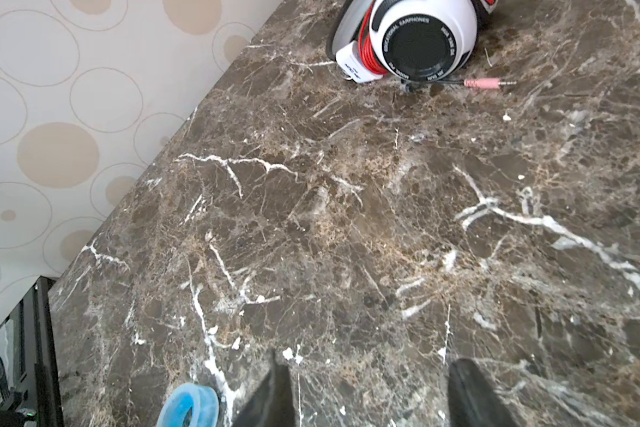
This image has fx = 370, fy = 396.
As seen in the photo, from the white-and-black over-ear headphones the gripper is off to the left.
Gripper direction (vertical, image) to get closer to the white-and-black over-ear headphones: up.
